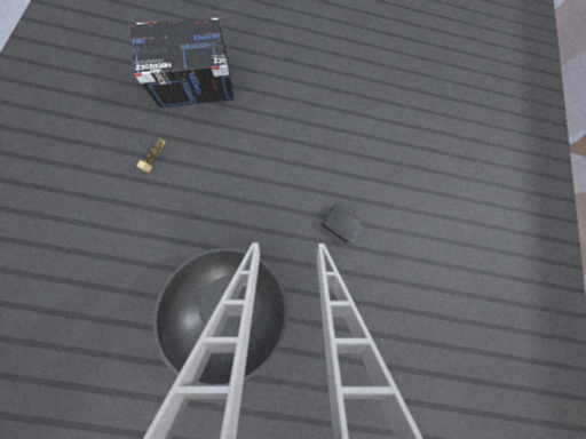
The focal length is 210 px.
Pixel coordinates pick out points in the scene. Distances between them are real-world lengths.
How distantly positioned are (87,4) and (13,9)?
4.533 feet

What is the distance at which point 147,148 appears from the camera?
0.824 ft

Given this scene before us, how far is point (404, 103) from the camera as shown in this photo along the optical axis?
0.974ft

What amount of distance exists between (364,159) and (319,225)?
0.354 ft

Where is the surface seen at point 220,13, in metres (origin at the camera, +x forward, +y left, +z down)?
(0.299, 0.104, -0.295)

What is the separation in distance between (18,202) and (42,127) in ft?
0.300

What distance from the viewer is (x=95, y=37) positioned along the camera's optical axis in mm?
274

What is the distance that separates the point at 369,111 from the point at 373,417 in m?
0.362

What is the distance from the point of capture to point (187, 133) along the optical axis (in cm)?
25.9

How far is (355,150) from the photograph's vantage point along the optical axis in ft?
0.904

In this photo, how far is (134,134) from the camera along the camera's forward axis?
0.253m

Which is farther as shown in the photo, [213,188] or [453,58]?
[453,58]

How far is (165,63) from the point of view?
0.721 ft

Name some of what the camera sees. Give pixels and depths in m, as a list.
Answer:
- box (182, 62): 0.222 m
- bolt (151, 157): 0.240 m
- plug (342, 224): 0.243 m
- bowl (197, 305): 0.218 m

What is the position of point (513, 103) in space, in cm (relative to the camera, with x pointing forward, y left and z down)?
(31.4, -33.0, -17.4)

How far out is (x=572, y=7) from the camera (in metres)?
0.500

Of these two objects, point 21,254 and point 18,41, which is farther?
point 18,41
